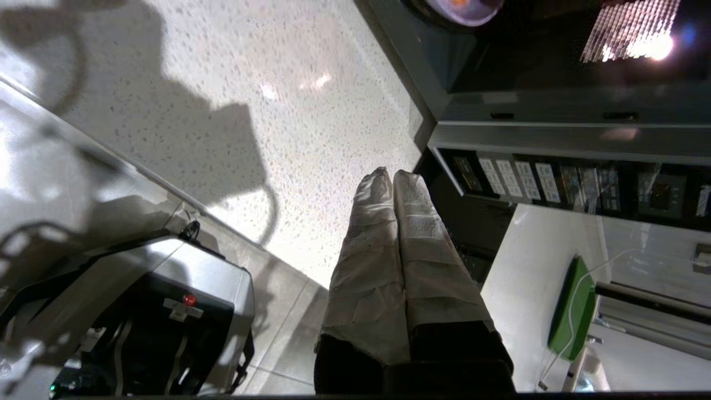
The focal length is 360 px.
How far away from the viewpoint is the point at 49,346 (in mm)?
735

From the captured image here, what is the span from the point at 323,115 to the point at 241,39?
94 millimetres

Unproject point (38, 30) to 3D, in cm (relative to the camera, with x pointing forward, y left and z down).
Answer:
(19.2, 17.1, -9.5)

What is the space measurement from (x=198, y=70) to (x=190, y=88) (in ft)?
0.047

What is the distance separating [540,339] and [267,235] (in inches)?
35.62

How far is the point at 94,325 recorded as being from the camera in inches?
31.66

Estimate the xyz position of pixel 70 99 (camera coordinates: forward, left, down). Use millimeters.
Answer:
(207, 165, -62)

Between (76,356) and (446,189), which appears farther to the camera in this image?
(76,356)

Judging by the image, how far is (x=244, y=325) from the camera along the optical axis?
1.045m

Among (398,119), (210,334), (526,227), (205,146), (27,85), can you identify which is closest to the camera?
(27,85)

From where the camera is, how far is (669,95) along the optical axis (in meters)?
0.251

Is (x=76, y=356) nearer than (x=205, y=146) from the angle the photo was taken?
No

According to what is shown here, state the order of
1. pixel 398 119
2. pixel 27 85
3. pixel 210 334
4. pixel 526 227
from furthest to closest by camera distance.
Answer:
1. pixel 210 334
2. pixel 526 227
3. pixel 398 119
4. pixel 27 85

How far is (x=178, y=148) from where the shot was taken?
0.250 meters

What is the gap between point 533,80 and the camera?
31.5 cm

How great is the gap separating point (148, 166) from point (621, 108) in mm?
350

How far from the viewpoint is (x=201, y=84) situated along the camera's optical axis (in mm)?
253

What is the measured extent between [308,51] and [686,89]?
0.278 metres

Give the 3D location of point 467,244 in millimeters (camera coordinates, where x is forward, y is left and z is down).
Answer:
(557, -172, 57)

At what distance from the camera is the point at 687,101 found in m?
0.247

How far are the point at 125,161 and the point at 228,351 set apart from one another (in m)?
0.940

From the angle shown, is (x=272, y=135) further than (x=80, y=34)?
Yes

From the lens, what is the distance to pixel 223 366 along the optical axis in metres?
1.023
